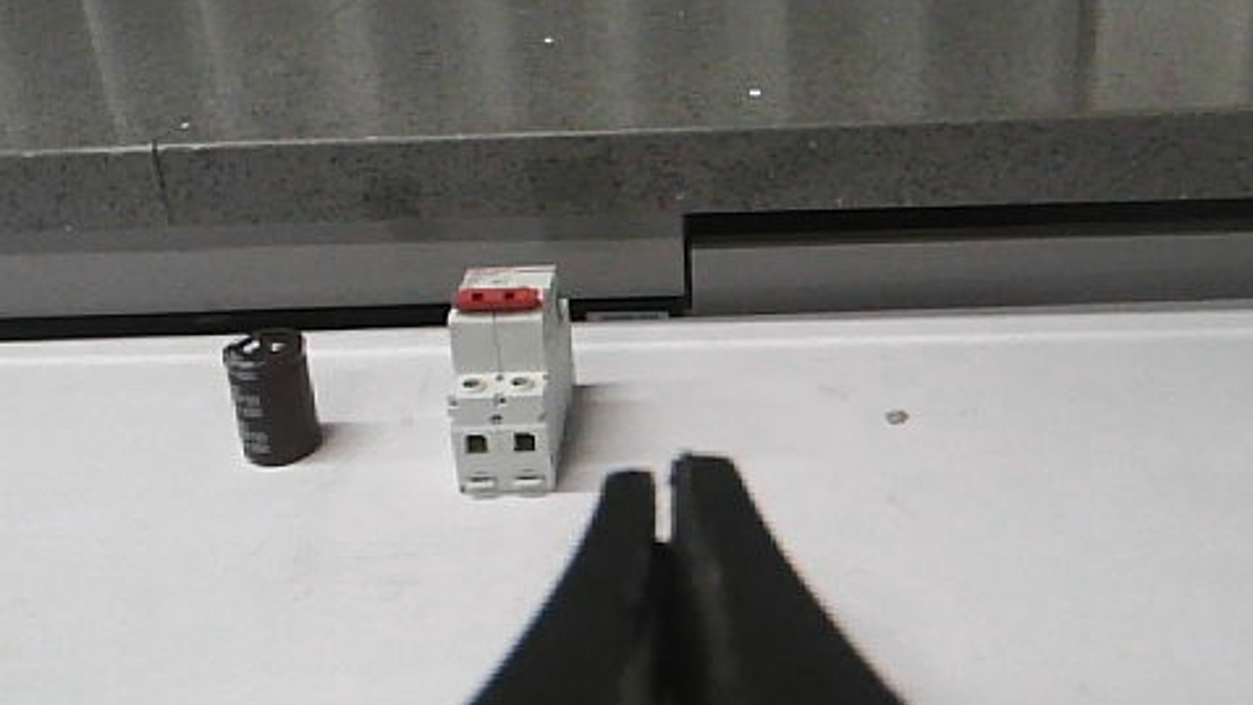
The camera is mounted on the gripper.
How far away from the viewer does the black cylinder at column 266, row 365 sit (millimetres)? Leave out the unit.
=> 483
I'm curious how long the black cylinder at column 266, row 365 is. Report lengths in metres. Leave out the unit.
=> 0.052
